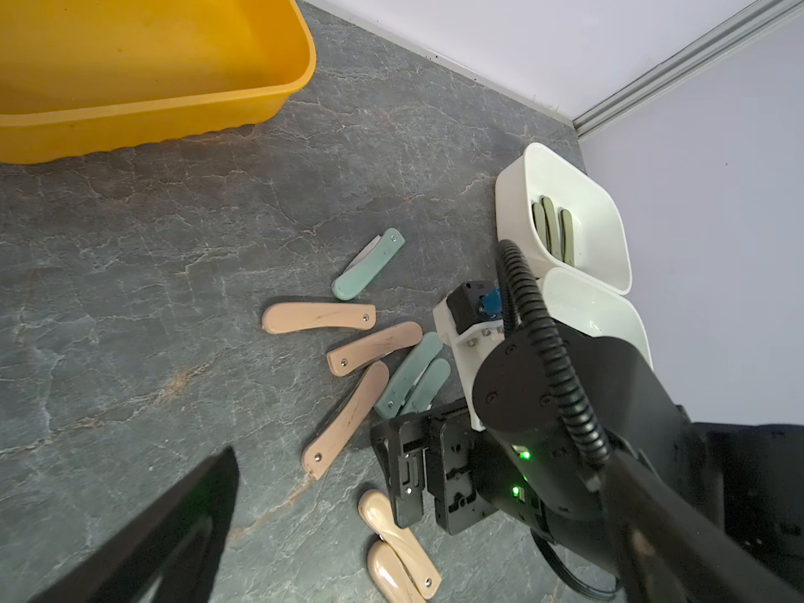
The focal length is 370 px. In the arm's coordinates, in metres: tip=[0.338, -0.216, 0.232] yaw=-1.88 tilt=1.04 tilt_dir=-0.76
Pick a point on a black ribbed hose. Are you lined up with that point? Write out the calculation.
Black ribbed hose: at (567, 382)
Where the gripper would land if it went straight down: (216, 455)
Offset right in the image ≈ 0.048 m
Offset up in the image ≈ 0.023 m
Image right, in the arm's axes = (cos(yaw), sin(yaw)) = (cos(-1.88), sin(-1.88)) = (-0.304, -0.953)
Image up, in the arm's axes = (-sin(yaw), cos(yaw)) = (0.953, -0.304)
Move = offset right × image right + offset up × image up = 0.048 × (-0.304, -0.953) + 0.023 × (0.953, -0.304) = (0.007, -0.053) m
Target = tip + move = (0.338, -0.216) + (0.007, -0.053) = (0.345, -0.269) m
Length of the move = √(0.007² + (-0.053)²) = 0.053 m
Lined up (within 0.02 m)? 0.053 ≥ 0.02, so no
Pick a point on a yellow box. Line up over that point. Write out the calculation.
Yellow box: at (50, 46)
Where the gripper would land if it went straight down: (216, 455)
Offset right in the image ≈ -0.155 m
Offset up in the image ≈ 0.239 m
Image right, in the arm's axes = (cos(yaw), sin(yaw)) = (cos(-1.88), sin(-1.88)) = (-0.304, -0.953)
Image up, in the arm's axes = (-sin(yaw), cos(yaw)) = (0.953, -0.304)
Move = offset right × image right + offset up × image up = -0.155 × (-0.304, -0.953) + 0.239 × (0.953, -0.304) = (0.275, 0.075) m
Target = tip + move = (0.338, -0.216) + (0.275, 0.075) = (0.613, -0.141) m
Length of the move = √(0.275² + 0.075²) = 0.285 m
Already lined up (within 0.02 m)? 0.285 ≥ 0.02, so no
